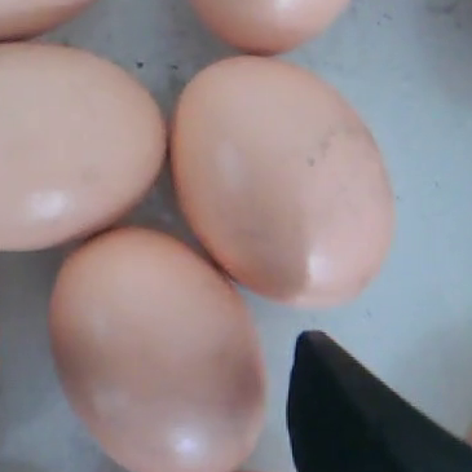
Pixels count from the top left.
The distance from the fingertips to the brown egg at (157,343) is 0.6 cm.
